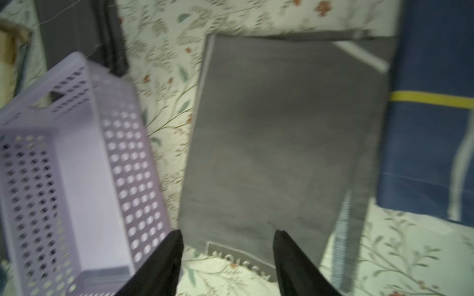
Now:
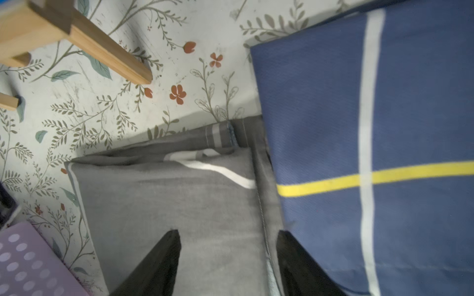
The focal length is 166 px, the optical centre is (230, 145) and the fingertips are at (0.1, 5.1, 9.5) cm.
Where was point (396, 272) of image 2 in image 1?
out of view
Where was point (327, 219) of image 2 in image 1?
[434, 131]
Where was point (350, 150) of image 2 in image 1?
out of view
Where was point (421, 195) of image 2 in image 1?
out of view
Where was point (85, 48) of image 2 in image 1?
out of view
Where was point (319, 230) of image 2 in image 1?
[422, 139]
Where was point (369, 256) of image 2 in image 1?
[458, 179]
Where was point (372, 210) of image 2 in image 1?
out of view
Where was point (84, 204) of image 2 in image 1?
[209, 71]
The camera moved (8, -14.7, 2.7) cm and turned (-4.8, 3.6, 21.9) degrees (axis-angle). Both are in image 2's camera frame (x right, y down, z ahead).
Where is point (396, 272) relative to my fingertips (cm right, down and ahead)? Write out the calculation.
Match in image 1: out of view, so can't triangulate
Depth by eye ≈ 13.1 cm
Right of the camera ≈ 13.1 cm
Down from the camera ≈ 9.3 cm
From the fingertips = (right, down, depth) - fingertips = (13.1, 9.3, 13.1) - (0.1, 5.1, 9.5) = (13.0, 4.2, 3.6) cm
Between the fingers? no
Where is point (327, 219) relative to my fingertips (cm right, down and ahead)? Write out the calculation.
Match in image 1: (434, 131)
Lens distortion: small
Corrected for the turn = (434, 131) rotated by (4.8, -3.6, -21.9) degrees = (394, 48)
Shift in y = 48 - 219 = -171 px
Pixels from centre = 48 - 145 = -97 px
Depth = (focal length · move down - pixels from centre · move ahead) / shift = (166 · (-14.7) - (-97) · 2.7) / (-171) = (-2440.2 - (-261.9)) / (-171) = -2178.3 / (-171) = 12.7 cm
Right of the camera ≈ 7.4 cm
Down from the camera ≈ 5.3 cm
From the fingertips = (right, down, depth) - fingertips = (7.4, 5.3, 12.7) - (0.1, 5.1, 9.5) = (7.3, 0.2, 3.2) cm
Between the fingers? no
